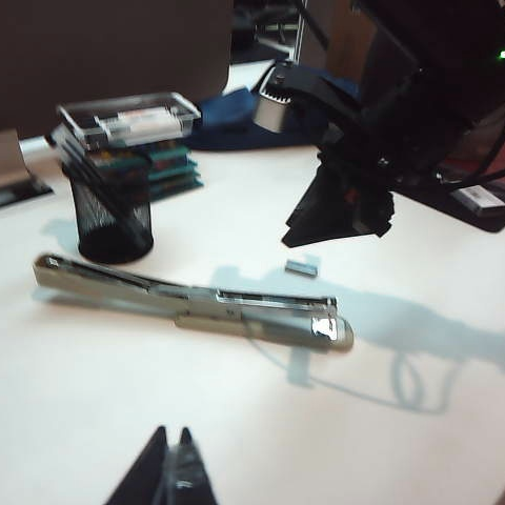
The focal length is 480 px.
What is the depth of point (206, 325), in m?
0.435
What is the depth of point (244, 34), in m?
1.283
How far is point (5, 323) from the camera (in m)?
0.435
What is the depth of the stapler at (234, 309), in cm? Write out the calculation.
Physical size ≈ 29.8 cm
Endpoints: (35, 278), (352, 328)
Apparent size = √((352 - 35)² + (328 - 278)²) = 321 px
Distance = focal length × physical size / apparent size = 480 × 29.8 / 321 = 44.6 cm
